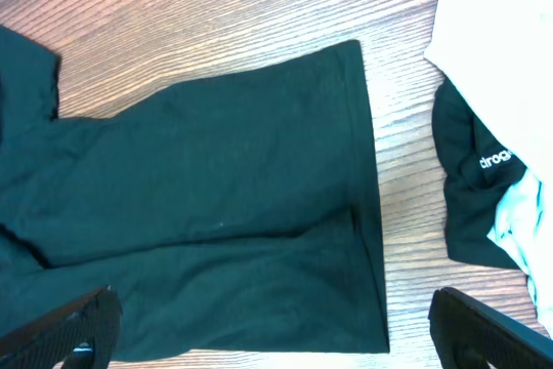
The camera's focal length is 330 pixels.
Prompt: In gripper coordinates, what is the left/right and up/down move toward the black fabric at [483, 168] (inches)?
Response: Move the gripper 7.0 in to the right and 1.3 in down.

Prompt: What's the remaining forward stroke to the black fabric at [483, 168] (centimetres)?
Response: 19.0 cm along the approach axis.

